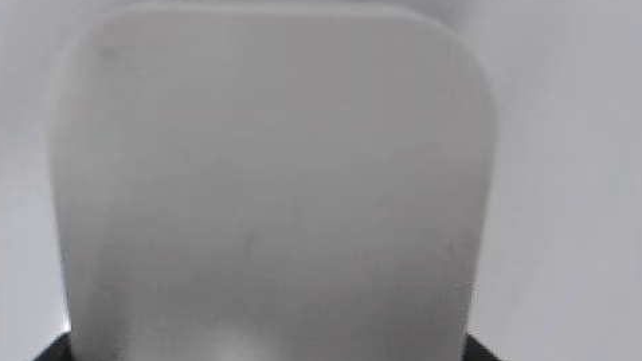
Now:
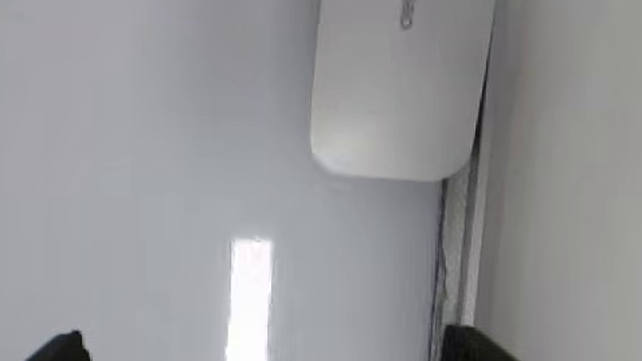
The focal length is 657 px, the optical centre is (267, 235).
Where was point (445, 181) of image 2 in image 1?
out of view
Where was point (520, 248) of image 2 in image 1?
out of view
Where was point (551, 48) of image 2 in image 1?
out of view
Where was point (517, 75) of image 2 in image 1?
out of view
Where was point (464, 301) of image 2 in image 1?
out of view
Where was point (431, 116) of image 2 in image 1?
out of view
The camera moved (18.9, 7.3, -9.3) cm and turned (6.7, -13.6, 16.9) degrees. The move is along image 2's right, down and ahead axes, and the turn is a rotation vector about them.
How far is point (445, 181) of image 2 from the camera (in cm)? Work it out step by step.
In image 1: out of view, so can't triangulate
Depth ~ 27.7 cm
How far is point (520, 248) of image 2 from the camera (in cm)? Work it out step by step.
In image 1: out of view, so can't triangulate
Depth ~ 28.8 cm
